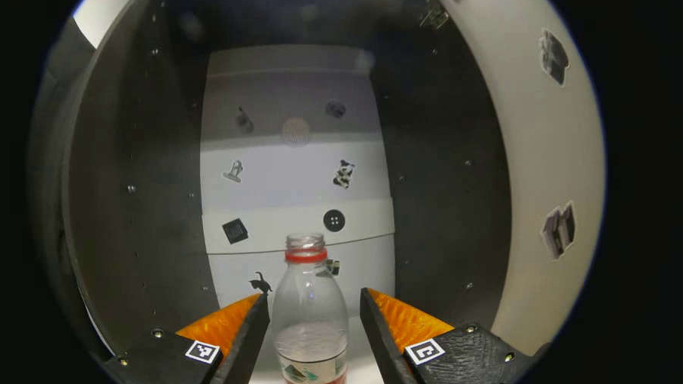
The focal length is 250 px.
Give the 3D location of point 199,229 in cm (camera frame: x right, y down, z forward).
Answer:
(-23.9, 7.8, 35.9)

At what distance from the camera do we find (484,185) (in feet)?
0.679

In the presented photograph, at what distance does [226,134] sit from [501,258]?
0.473 m

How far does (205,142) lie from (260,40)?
0.900 feet

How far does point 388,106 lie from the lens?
1.296 feet

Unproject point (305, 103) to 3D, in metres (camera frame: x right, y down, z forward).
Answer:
(-0.069, -0.202, 0.454)

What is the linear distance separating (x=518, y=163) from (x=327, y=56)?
46.5 cm

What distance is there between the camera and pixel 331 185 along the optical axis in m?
0.451

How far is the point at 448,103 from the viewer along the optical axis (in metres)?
0.239

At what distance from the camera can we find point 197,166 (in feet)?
1.196

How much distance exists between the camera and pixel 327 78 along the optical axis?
18.06 inches

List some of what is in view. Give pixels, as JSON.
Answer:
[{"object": "clear plastic bottle", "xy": [310, 332]}, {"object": "cabinet door", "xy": [536, 149]}]

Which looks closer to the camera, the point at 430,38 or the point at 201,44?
the point at 430,38

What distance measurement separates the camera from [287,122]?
17.53 inches

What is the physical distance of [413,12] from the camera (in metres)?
0.231

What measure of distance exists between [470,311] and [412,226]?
17.9cm

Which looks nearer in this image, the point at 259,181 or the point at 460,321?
the point at 460,321
